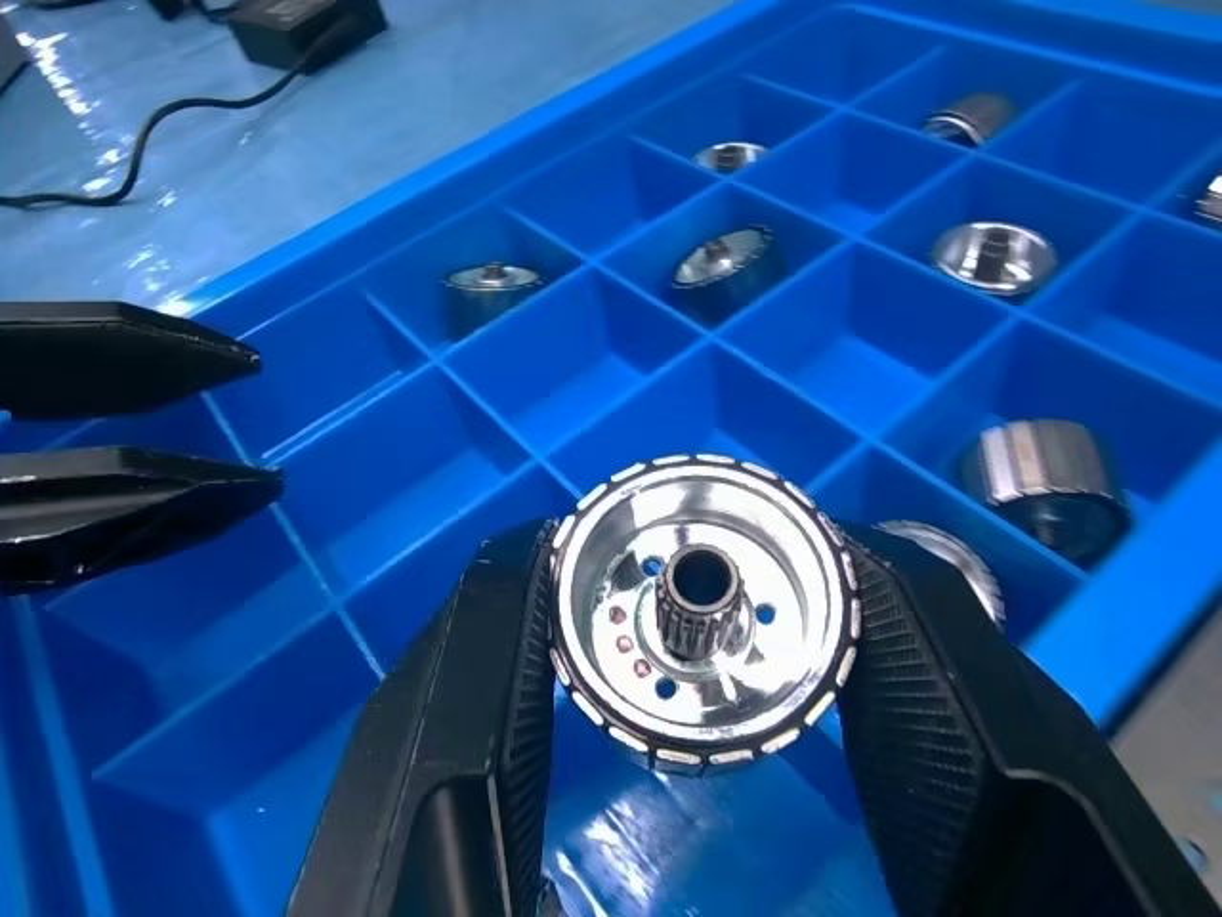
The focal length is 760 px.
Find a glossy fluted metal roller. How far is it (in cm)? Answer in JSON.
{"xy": [707, 616], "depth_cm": 8.2}
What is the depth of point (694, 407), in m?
0.199
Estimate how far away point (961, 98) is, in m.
0.254
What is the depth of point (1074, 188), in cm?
20.2
